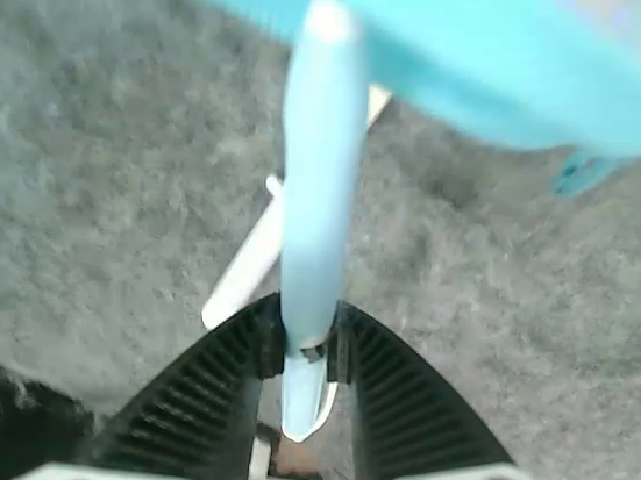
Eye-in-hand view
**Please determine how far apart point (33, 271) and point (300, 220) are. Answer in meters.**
I get 0.146 m.

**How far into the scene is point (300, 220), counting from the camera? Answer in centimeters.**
Point (300, 220) sits about 10.8 cm away.

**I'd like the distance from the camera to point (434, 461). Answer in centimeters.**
Looks like 8.4 cm.

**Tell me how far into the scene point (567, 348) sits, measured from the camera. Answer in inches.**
8.5 in.

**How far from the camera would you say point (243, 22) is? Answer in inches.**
It's about 5.7 in away.

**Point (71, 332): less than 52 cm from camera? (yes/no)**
yes

